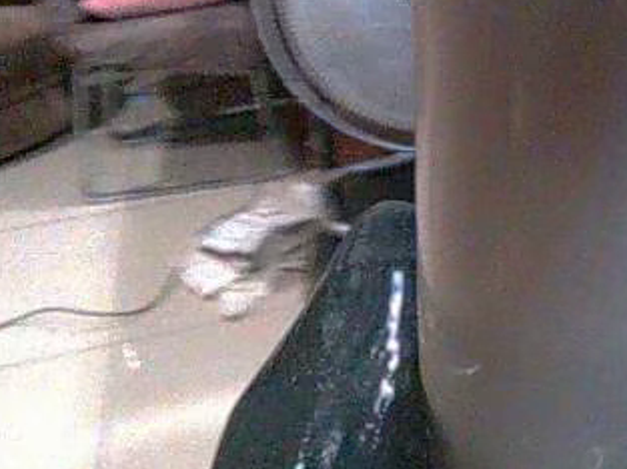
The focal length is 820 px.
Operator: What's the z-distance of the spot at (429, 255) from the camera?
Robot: 2.3 inches
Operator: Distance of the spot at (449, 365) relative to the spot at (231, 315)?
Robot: 53.4 inches
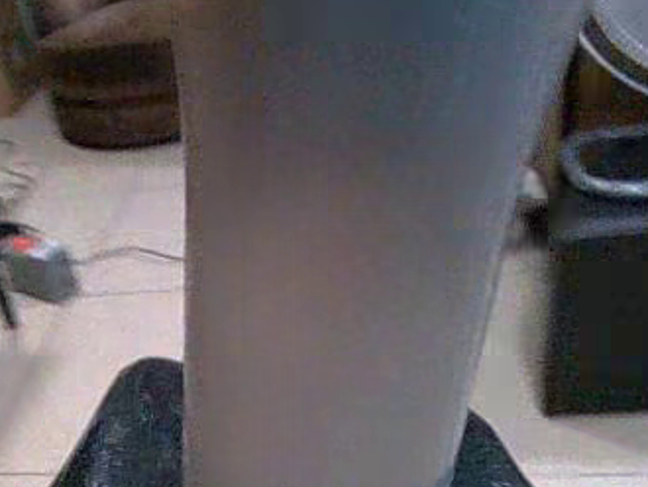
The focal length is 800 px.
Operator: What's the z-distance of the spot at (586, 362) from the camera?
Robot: 42.0 inches
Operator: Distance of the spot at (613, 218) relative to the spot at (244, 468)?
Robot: 39.2 inches
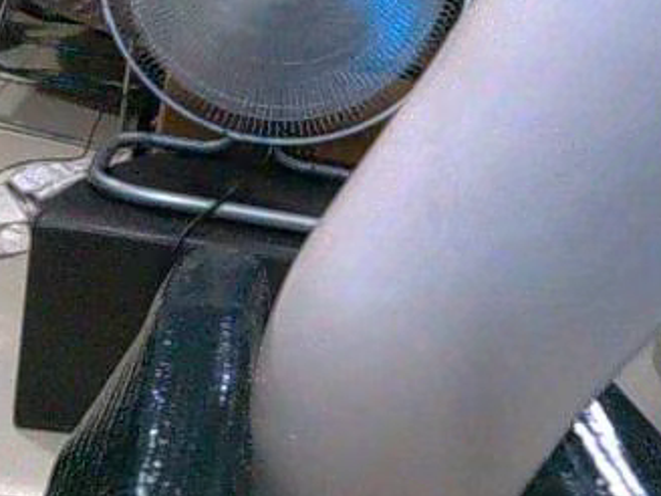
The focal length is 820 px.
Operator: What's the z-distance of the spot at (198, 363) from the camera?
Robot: 2.5 inches
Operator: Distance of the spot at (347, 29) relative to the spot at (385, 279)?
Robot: 34.7 inches
